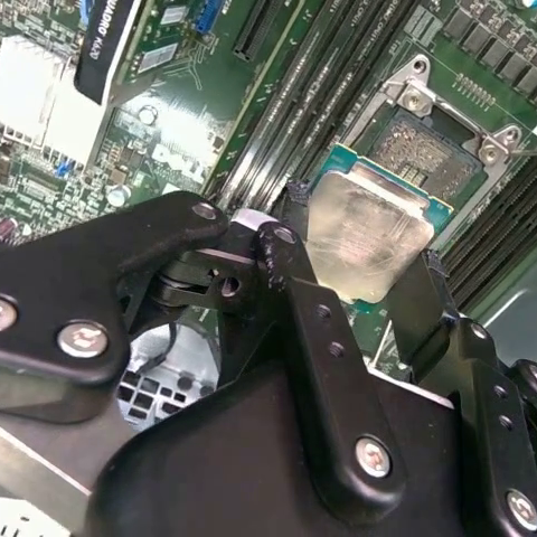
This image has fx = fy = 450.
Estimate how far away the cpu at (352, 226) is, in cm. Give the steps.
True size ≈ 4.1 cm
Opposite edges: (308, 200), (412, 261)
Size in pixels = √((412 − 308)² + (261 − 200)²) = 121 px
Distance from the camera = focal length × true size ÷ size in pixels = 450 × 4.1 ÷ 121 = 15.2 cm
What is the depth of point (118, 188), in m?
0.220
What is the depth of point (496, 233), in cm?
23.5
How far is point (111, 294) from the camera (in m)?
0.069
